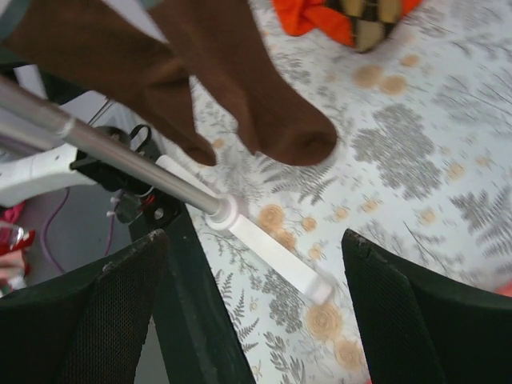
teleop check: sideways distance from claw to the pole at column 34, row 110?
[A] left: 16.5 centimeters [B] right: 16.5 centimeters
[A]
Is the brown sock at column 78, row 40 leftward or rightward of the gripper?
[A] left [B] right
[A]
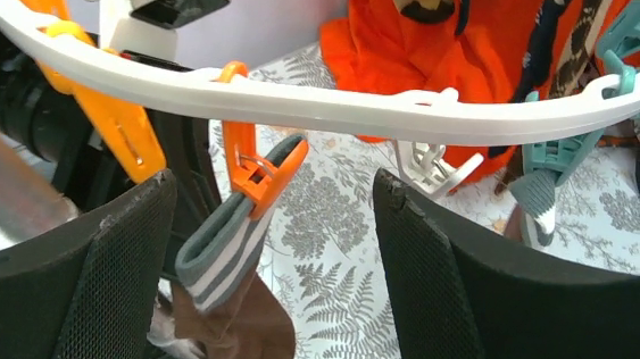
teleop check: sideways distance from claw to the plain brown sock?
left: 1.8 centimeters
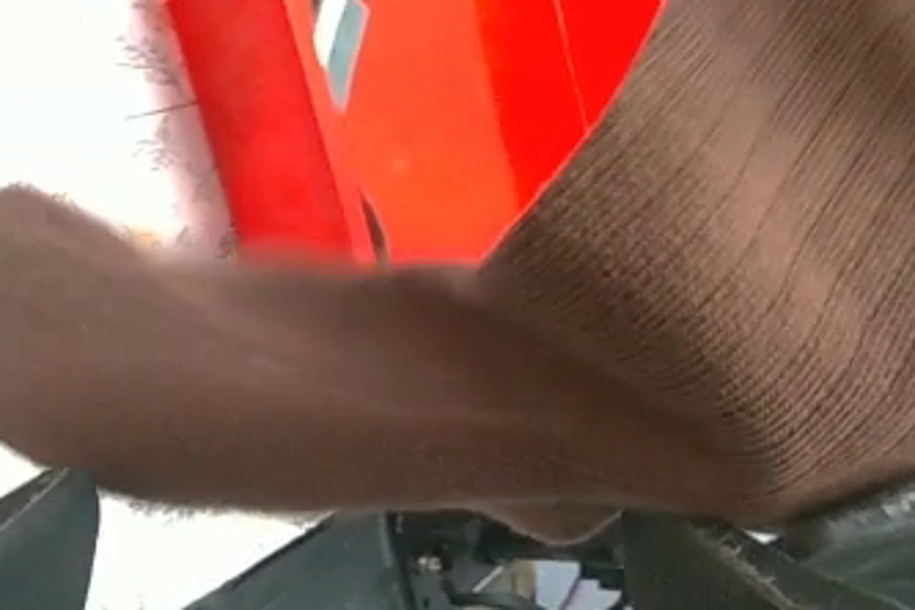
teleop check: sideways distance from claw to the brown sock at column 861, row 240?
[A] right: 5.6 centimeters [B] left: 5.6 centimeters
[A]
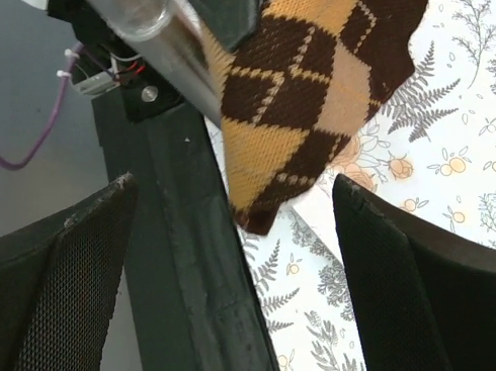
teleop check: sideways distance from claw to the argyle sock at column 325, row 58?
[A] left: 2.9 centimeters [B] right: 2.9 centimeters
[B]
